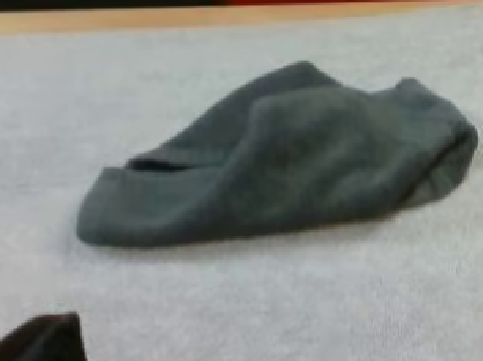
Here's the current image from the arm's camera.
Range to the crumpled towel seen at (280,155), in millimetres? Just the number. 576
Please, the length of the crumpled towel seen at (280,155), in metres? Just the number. 0.232
